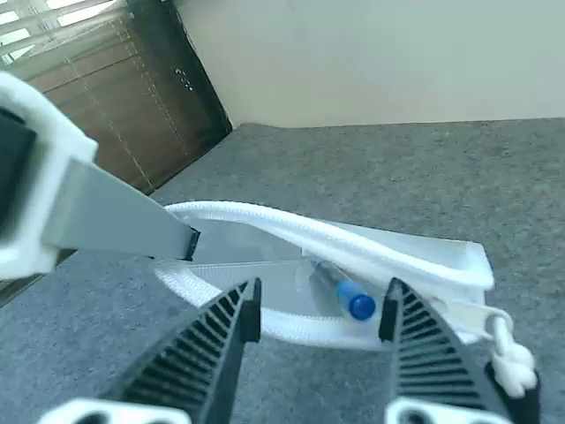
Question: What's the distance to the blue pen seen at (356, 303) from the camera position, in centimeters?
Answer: 12.9 cm.

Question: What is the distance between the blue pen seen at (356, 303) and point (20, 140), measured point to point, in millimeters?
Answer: 107 mm.

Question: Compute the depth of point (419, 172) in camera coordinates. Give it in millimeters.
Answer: 407 mm.

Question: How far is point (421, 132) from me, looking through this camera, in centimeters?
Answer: 46.8 cm.

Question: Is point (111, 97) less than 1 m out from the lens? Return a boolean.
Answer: True

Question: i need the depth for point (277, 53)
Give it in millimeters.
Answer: 579 mm.

